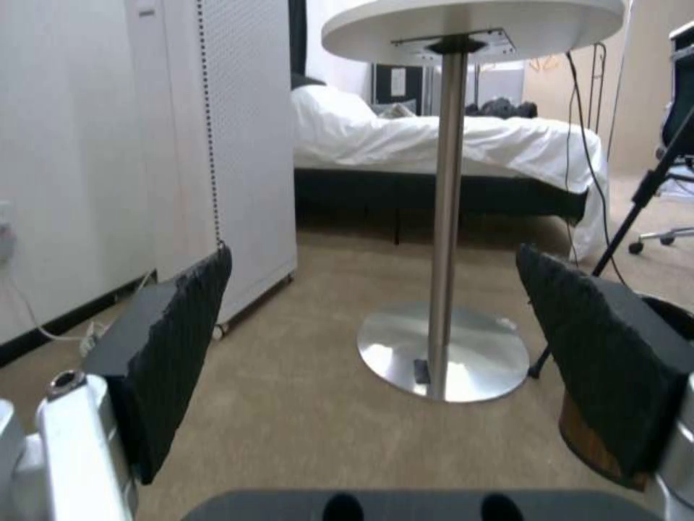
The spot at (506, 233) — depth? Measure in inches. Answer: 89.5 in
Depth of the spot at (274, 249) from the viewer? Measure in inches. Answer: 56.4 in
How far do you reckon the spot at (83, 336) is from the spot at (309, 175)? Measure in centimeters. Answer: 136.7 cm
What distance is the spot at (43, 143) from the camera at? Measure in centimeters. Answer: 113.6 cm
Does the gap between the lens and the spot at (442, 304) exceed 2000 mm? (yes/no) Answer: no
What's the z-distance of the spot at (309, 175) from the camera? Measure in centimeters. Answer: 224.1 cm
